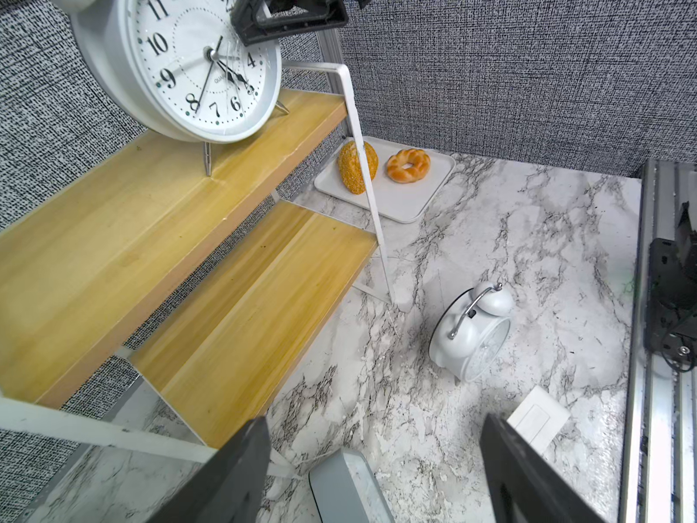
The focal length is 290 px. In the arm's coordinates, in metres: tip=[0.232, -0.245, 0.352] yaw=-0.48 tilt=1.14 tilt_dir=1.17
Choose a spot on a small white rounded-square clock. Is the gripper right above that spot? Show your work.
Small white rounded-square clock: pixel (170, 60)
Where the gripper would land: (417, 489)
Gap right in the image ≈ -0.123 m
Gap up in the image ≈ 0.197 m
Image right, in the arm's axes = (cos(yaw), sin(yaw)) = (cos(-0.48), sin(-0.48)) = (0.887, -0.462)
Image up, in the arm's axes = (-sin(yaw), cos(yaw)) = (0.462, 0.887)
Move = gap right × image right + gap up × image up = -0.123 × (0.887, -0.462) + 0.197 × (0.462, 0.887) = (-0.018, 0.232) m
Target = tip + move = (0.232, -0.245) + (-0.018, 0.232) = (0.214, -0.013) m
Length of the move = √((-0.018)² + 0.232²) = 0.233 m
Lined up (within 0.02 m)? 0.233 ≥ 0.02, so no
